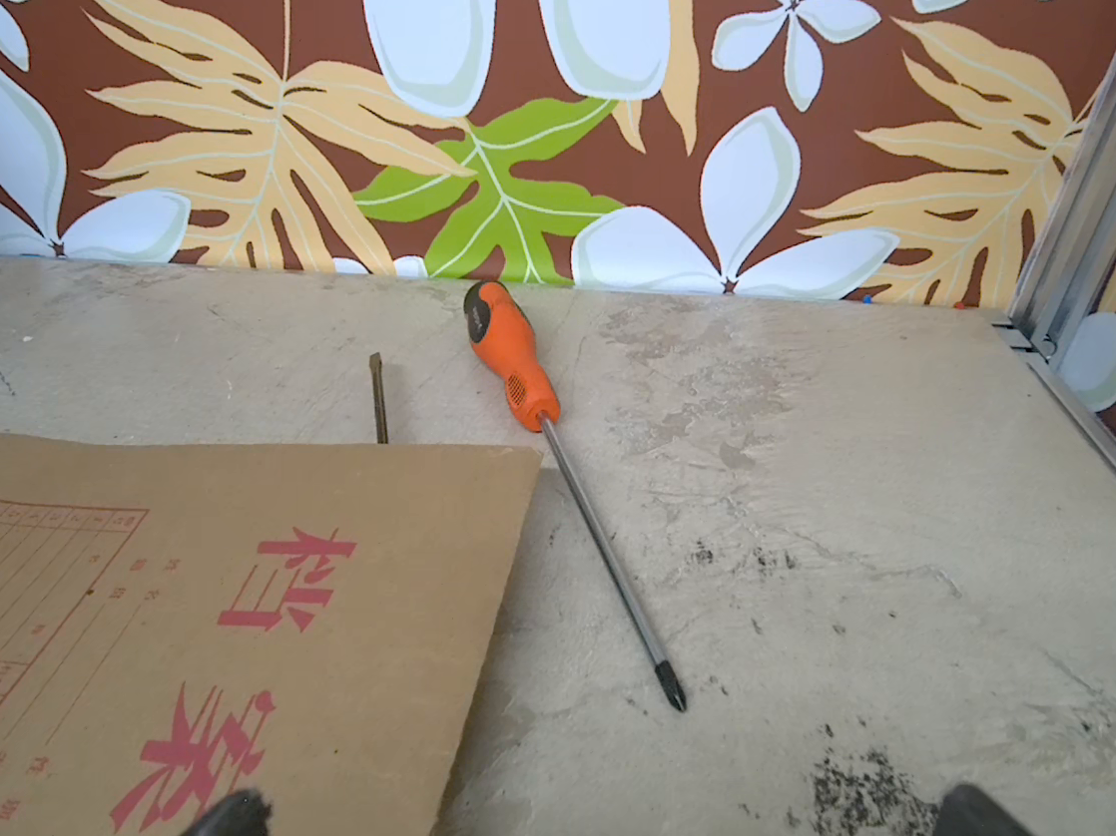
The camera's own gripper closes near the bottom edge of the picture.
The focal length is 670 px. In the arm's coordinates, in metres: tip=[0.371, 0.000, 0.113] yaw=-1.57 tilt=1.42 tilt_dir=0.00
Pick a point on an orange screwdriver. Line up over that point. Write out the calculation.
Orange screwdriver: pixel (497, 322)
Going straight down, the gripper lands: below the picture
Error right in the picture ≈ -0.054 m
Error up in the picture ≈ 0.275 m
Picture right, in the arm's axes = (cos(yaw), sin(yaw)) = (cos(-1.57), sin(-1.57)) = (0.001, -1.000)
Picture up, in the arm's axes = (-sin(yaw), cos(yaw)) = (1.000, 0.001)
Move = error right × picture right + error up × picture up = -0.054 × (0.001, -1.000) + 0.275 × (1.000, 0.001) = (0.275, 0.054) m
New position = tip + move = (0.371, 0.000) + (0.275, 0.054) = (0.646, 0.054) m
Distance to move = √(0.275² + 0.054²) = 0.280 m
Already lined up (within 0.02 m)? 0.280 ≥ 0.02, so no
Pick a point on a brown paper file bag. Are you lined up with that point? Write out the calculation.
Brown paper file bag: pixel (158, 629)
Going straight down, the gripper lands: below the picture
Error right in the picture ≈ -0.145 m
Error up in the picture ≈ 0.099 m
Picture right, in the arm's axes = (cos(yaw), sin(yaw)) = (cos(-1.57), sin(-1.57)) = (0.001, -1.000)
Picture up, in the arm's axes = (-sin(yaw), cos(yaw)) = (1.000, 0.001)
Move = error right × picture right + error up × picture up = -0.145 × (0.001, -1.000) + 0.099 × (1.000, 0.001) = (0.099, 0.145) m
New position = tip + move = (0.371, 0.000) + (0.099, 0.145) = (0.470, 0.145) m
Distance to move = √(0.099² + 0.145²) = 0.176 m
Lined up (within 0.02 m)? 0.176 ≥ 0.02, so no
